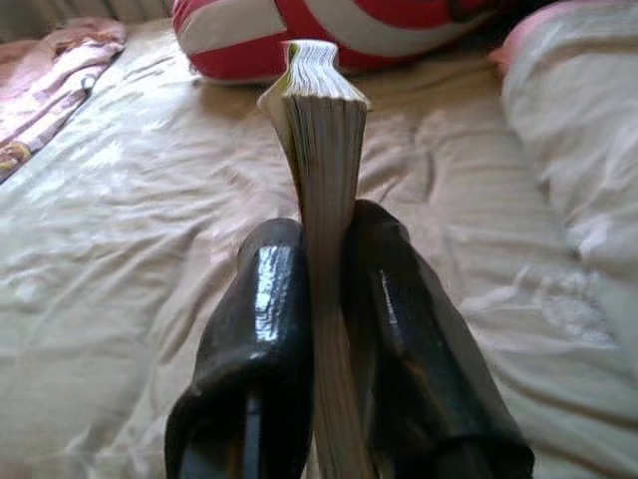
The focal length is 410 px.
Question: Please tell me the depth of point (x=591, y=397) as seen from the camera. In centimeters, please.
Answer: 25.5 cm

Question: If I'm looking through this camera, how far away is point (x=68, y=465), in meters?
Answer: 0.312 m

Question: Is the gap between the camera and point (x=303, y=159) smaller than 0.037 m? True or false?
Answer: false

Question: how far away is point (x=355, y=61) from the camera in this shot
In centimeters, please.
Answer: 67.9 cm

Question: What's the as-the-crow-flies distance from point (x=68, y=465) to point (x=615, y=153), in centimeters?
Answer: 50.2 cm

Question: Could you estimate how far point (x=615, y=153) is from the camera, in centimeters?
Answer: 31.5 cm

